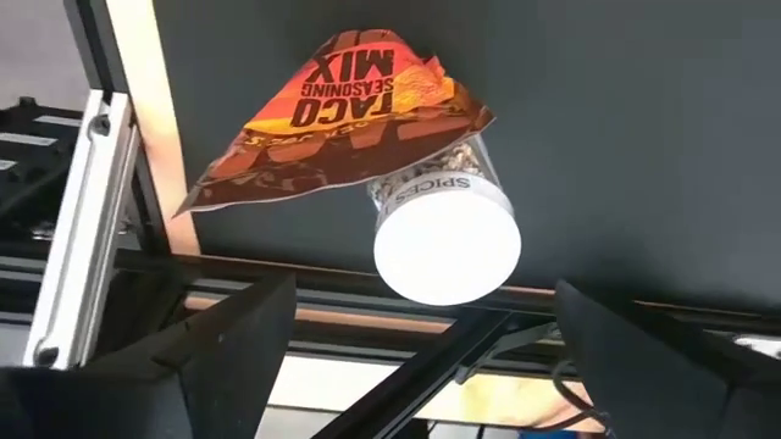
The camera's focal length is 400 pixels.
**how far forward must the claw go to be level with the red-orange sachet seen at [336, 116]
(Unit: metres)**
0.044 m

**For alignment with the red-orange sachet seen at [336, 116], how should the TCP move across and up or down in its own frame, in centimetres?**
left 3.0 cm, up 4.2 cm

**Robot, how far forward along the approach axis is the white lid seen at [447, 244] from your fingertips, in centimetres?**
2.0 cm

